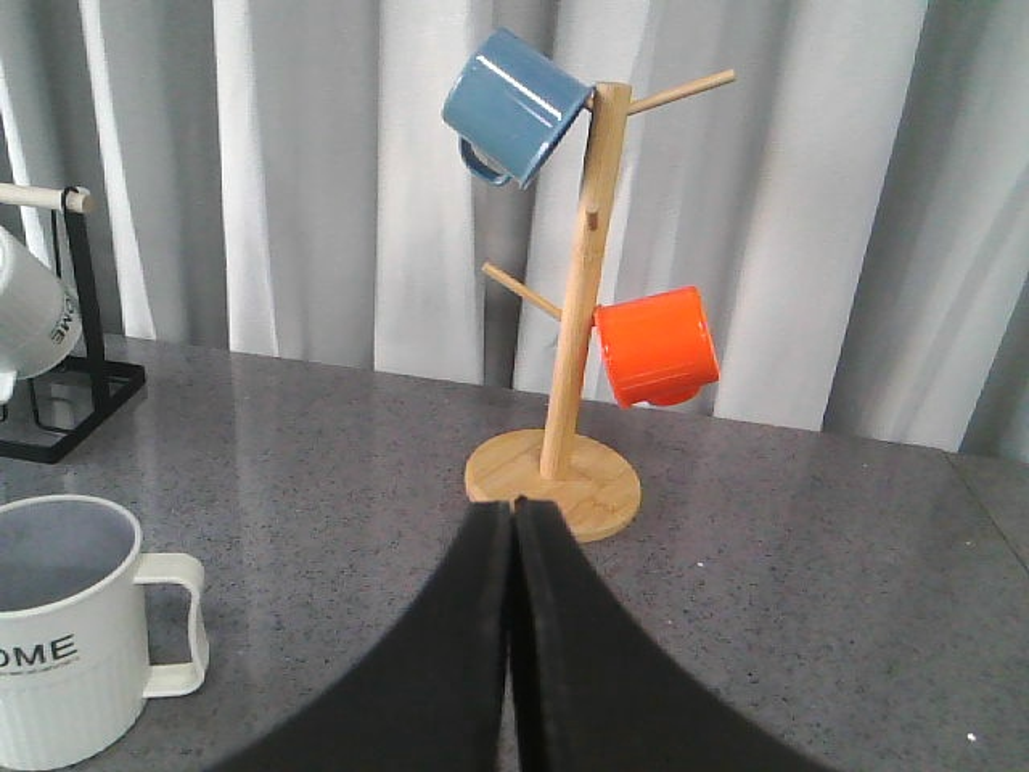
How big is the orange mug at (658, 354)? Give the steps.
True span ≈ 7.3 cm
Edges: (645, 298), (671, 405)
Span in pixels = sqrt((671 - 645)^2 + (405 - 298)^2) = 110 px
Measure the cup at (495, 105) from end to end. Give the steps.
True span ≈ 6.8 cm
Edges: (457, 79), (554, 145)
Span in pixels = sqrt((554 - 457)^2 + (145 - 79)^2) = 117 px
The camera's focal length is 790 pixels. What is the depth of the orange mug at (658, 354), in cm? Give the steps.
Depth = focal length * true span / span in pixels = 790 * 7.3 / 110 = 52.4 cm
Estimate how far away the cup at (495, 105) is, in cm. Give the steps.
Depth = focal length * true span / span in pixels = 790 * 6.8 / 117 = 45.9 cm
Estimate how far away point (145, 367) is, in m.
0.693
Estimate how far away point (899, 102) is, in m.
0.569
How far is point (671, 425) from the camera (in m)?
0.689
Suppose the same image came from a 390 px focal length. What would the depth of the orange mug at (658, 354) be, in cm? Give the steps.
Depth = focal length * true span / span in pixels = 390 * 7.3 / 110 = 25.9 cm
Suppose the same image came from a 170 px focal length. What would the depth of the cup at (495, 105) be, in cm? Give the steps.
Depth = focal length * true span / span in pixels = 170 * 6.8 / 117 = 9.9 cm
